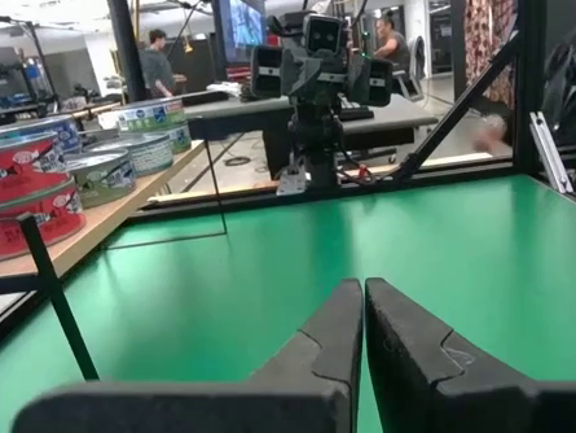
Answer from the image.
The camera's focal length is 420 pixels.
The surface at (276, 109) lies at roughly 1023 millimeters from the camera.
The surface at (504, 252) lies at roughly 461 millimeters from the camera.
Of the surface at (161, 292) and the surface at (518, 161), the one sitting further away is the surface at (518, 161).
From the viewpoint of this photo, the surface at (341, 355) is 65 millimeters away.
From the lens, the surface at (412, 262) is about 481 millimeters away.
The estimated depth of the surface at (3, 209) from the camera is 262 millimeters.
